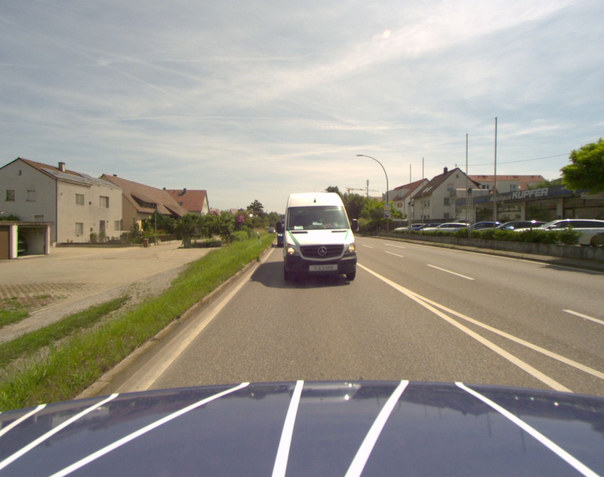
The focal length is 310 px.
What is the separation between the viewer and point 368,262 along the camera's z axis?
13.3 metres

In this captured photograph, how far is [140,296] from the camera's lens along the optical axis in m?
9.48

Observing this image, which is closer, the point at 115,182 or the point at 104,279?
the point at 104,279

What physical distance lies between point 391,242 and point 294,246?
20.7 meters

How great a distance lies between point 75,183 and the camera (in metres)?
34.5

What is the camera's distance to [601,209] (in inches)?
1357

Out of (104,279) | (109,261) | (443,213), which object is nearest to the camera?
(104,279)

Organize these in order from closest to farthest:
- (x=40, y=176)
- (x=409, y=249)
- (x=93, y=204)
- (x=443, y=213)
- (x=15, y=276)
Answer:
1. (x=15, y=276)
2. (x=409, y=249)
3. (x=40, y=176)
4. (x=93, y=204)
5. (x=443, y=213)

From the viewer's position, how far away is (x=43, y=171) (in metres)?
32.5

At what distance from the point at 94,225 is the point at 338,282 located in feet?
131

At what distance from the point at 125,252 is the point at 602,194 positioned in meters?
30.7

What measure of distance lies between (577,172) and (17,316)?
16.6m

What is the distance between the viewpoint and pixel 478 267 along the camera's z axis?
11.2 m

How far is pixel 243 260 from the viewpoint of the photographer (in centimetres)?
1255

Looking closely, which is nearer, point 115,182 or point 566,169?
point 566,169

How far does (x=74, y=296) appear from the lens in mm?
9652

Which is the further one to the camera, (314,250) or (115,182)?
(115,182)

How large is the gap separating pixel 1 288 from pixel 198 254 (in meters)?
12.9

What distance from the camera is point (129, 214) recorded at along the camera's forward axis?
4889cm

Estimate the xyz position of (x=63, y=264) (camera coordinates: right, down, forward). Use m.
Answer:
(-14.24, 1.53, 18.47)

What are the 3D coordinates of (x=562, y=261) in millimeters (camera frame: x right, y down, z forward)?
(9739, 834, 11638)

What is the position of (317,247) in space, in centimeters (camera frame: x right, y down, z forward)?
(39, 21, 781)

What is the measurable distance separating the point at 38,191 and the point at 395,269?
38.3m
